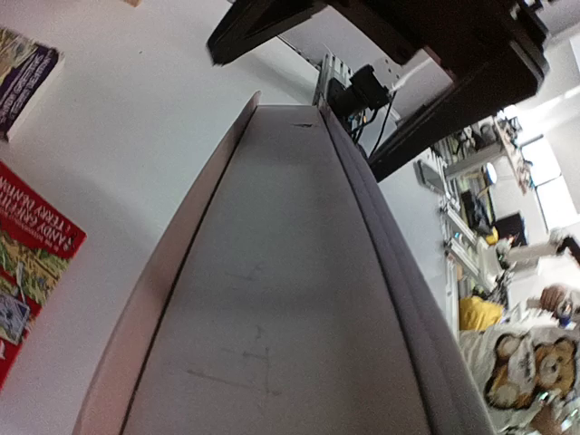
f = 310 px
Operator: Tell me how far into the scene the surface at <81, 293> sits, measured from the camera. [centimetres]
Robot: 25.8 centimetres
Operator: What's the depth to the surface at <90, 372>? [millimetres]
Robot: 234 millimetres
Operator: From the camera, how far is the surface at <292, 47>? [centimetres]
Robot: 69.2 centimetres
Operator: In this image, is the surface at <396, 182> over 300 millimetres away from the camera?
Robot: yes
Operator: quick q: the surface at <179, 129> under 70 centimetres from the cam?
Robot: yes
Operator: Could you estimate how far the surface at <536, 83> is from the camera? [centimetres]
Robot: 7.5 centimetres
